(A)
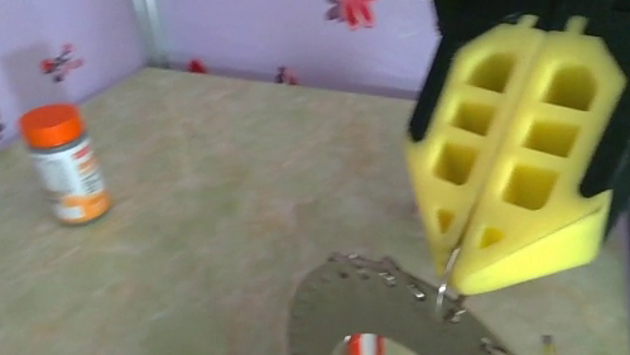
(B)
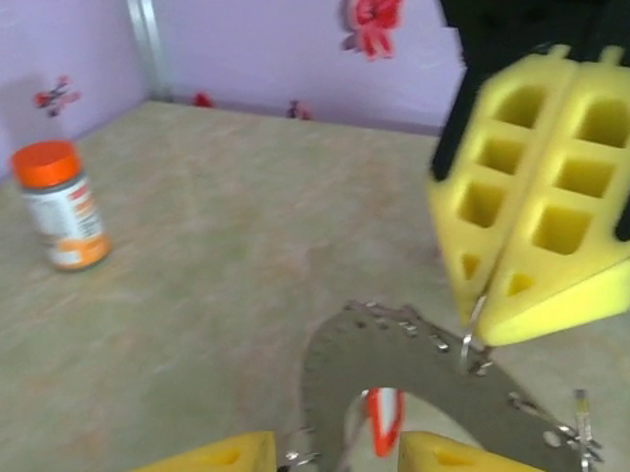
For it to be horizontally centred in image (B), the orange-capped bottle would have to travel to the right.
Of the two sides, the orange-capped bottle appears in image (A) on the left.
